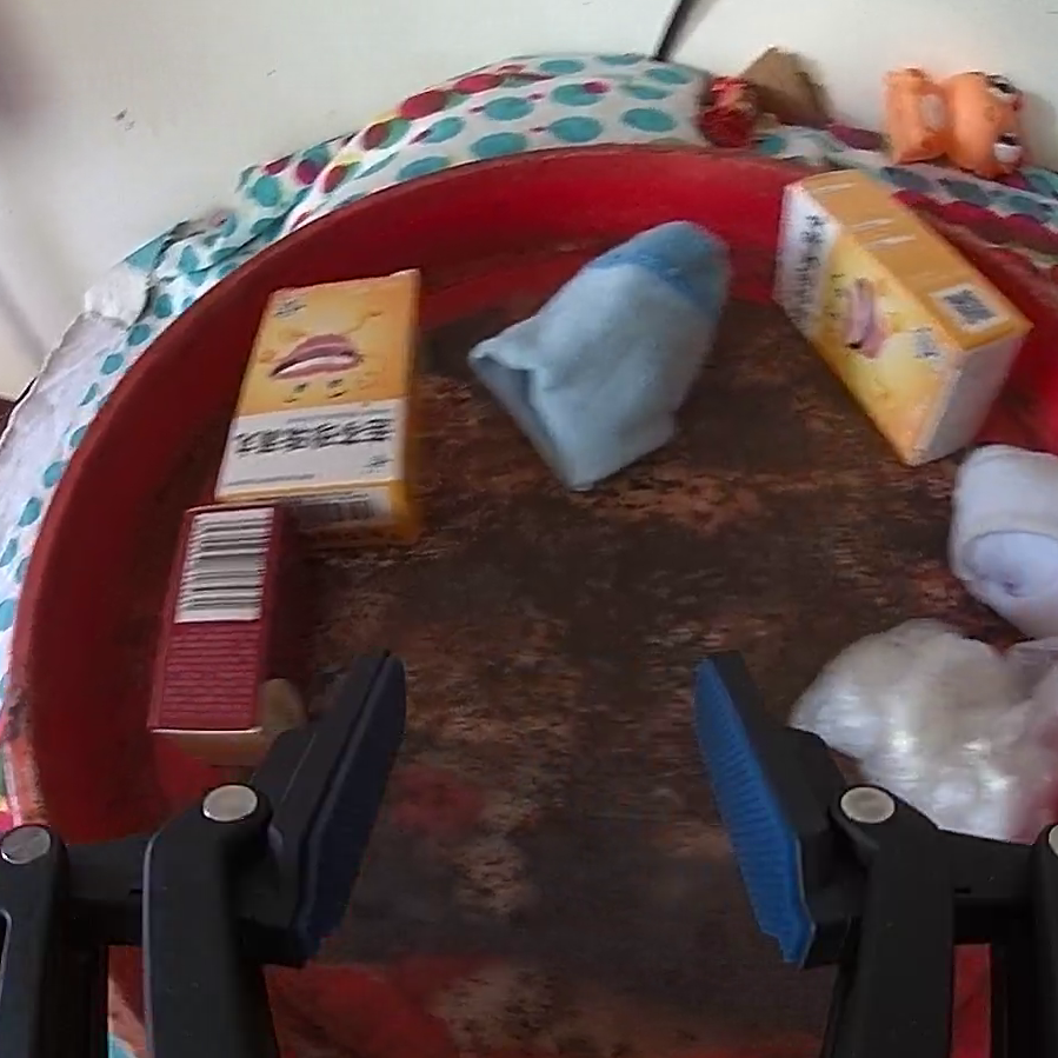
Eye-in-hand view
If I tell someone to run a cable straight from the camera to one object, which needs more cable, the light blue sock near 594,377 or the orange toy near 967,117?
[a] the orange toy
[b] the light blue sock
a
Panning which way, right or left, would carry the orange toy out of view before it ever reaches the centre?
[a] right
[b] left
b
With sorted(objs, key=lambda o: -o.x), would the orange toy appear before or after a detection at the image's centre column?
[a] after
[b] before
b
